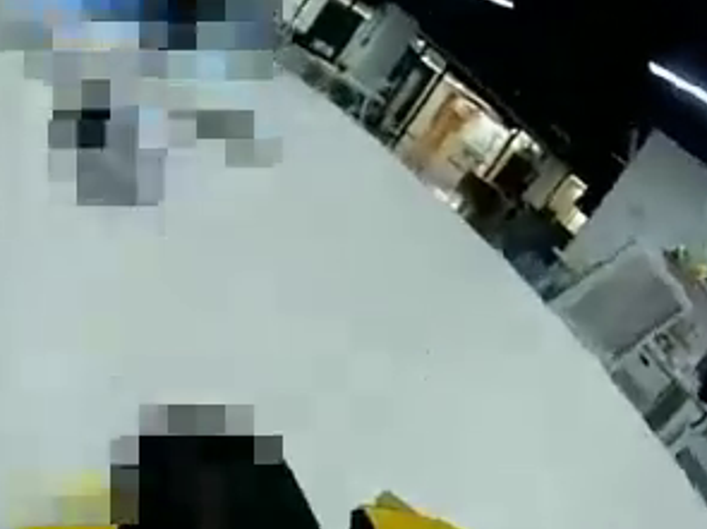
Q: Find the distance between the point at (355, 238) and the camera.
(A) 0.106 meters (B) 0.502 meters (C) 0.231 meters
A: (B)
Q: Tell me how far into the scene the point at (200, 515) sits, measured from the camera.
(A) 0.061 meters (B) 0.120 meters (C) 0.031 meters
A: (B)
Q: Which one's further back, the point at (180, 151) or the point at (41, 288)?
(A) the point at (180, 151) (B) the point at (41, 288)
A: (A)
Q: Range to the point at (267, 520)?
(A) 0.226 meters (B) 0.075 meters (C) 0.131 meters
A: (C)
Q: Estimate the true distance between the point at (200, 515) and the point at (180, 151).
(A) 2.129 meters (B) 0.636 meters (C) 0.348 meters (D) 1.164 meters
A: (C)
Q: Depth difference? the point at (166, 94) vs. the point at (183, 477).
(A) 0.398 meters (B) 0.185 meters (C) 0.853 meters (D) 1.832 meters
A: (A)
